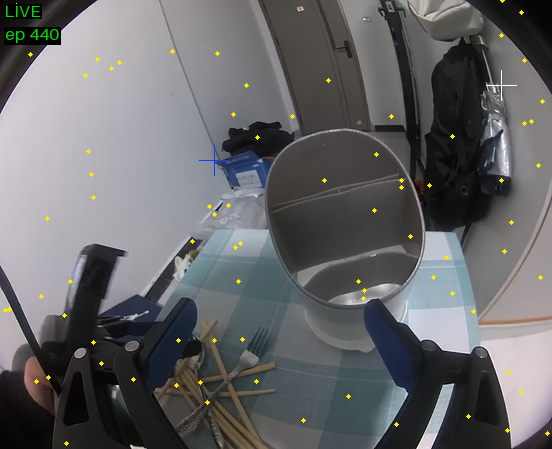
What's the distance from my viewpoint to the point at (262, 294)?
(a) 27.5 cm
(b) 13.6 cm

(a) 27.5 cm

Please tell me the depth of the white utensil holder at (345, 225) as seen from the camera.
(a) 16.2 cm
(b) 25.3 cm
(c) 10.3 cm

(a) 16.2 cm

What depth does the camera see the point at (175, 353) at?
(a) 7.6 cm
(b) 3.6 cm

(a) 7.6 cm

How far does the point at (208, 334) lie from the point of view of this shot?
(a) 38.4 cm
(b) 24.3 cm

(b) 24.3 cm

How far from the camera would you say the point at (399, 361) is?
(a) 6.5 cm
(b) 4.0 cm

(a) 6.5 cm

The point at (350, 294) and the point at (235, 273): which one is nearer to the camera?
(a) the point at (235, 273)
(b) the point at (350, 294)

(b) the point at (350, 294)

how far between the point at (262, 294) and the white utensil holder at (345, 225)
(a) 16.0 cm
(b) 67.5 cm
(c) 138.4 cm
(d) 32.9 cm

(a) 16.0 cm

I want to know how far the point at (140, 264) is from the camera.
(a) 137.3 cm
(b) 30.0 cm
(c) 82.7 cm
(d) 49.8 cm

(c) 82.7 cm

